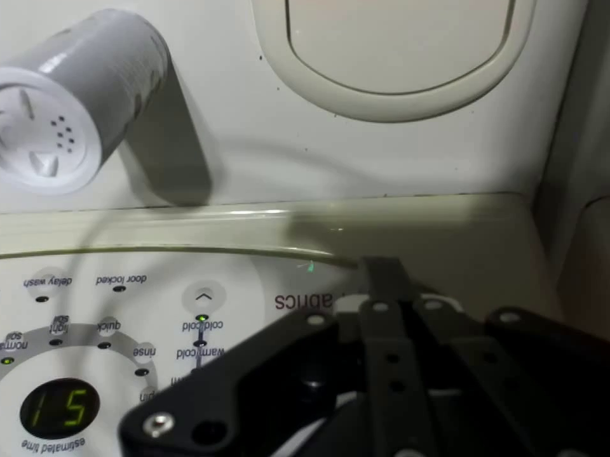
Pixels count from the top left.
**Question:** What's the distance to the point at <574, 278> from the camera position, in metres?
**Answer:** 0.268 m.

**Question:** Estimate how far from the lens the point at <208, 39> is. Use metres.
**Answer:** 0.208 m.

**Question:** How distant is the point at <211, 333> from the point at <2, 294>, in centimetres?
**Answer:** 10.9 cm.

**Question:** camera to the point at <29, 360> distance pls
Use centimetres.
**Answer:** 21.0 cm.

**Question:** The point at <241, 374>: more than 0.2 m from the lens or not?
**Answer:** No.

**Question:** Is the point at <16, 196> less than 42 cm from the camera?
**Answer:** Yes.

